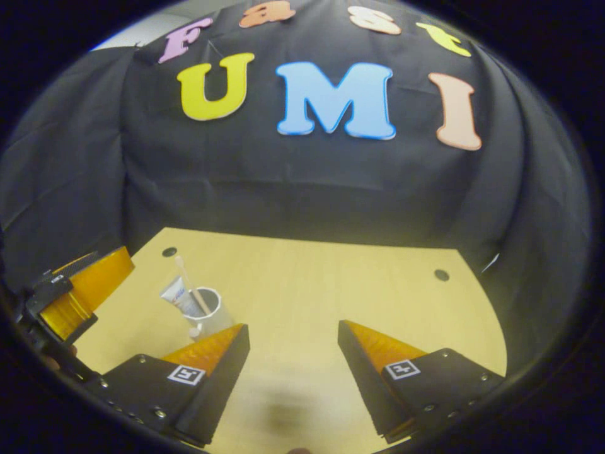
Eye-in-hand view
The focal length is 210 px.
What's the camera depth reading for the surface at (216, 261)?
537mm.
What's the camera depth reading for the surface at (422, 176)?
543mm.
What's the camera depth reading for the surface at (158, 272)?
468mm.
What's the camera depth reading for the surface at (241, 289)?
450mm.
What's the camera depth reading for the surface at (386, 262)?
546mm.
